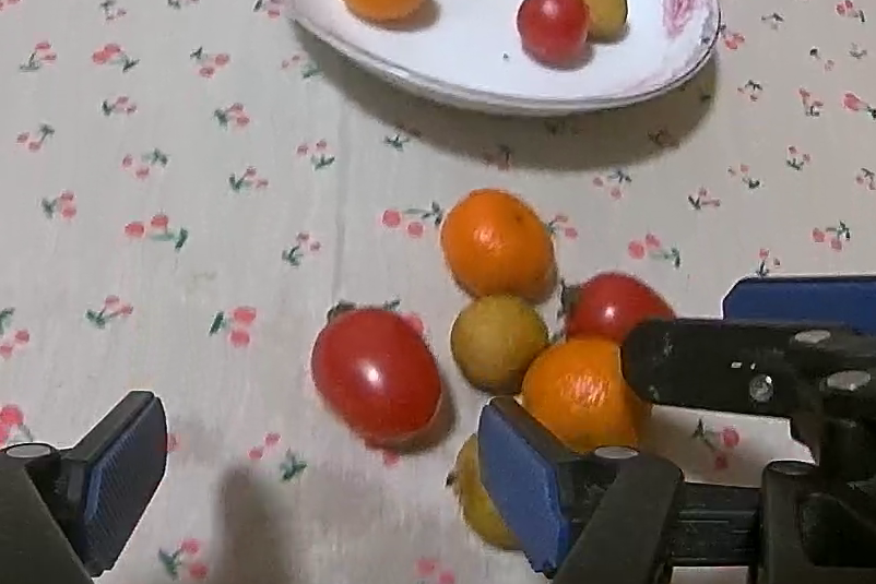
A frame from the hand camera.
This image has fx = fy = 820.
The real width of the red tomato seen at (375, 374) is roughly 28 millimetres.
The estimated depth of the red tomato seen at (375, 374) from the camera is 195 millimetres.
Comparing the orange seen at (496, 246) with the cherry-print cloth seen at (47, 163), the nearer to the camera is the orange.
